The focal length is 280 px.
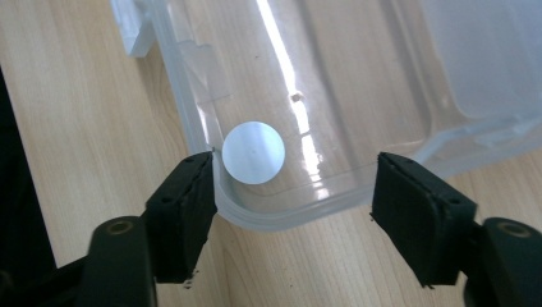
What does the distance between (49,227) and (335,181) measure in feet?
0.782

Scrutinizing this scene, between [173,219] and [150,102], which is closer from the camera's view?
[173,219]

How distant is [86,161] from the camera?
229 mm

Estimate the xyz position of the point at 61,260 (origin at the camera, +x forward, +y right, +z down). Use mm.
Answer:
(224, -170, 87)

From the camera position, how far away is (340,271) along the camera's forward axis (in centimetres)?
22.7

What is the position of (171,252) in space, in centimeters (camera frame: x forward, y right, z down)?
(7.0, -2.5, 2.5)

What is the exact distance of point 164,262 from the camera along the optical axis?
7.0 cm

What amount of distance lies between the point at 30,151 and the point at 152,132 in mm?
102

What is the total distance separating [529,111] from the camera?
24.2 centimetres

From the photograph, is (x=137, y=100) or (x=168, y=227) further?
(x=137, y=100)

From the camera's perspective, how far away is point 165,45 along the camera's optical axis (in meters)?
0.137

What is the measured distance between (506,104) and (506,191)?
0.076 m

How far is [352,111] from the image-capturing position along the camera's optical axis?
0.775ft

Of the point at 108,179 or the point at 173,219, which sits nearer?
the point at 173,219

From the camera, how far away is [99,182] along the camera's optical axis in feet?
0.748

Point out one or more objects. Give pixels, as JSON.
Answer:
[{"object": "white disc", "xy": [253, 152]}]

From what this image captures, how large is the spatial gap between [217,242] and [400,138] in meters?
0.176

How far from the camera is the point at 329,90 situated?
236mm
